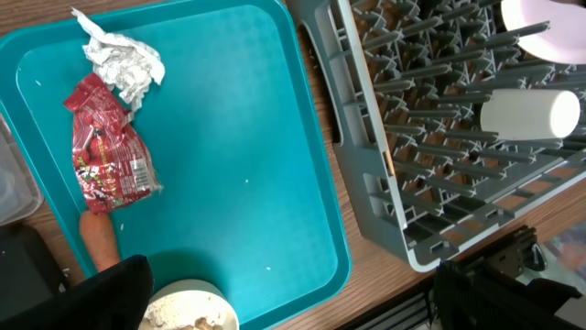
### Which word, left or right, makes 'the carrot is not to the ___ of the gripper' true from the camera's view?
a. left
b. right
b. right

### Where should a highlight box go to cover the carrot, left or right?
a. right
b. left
b. left

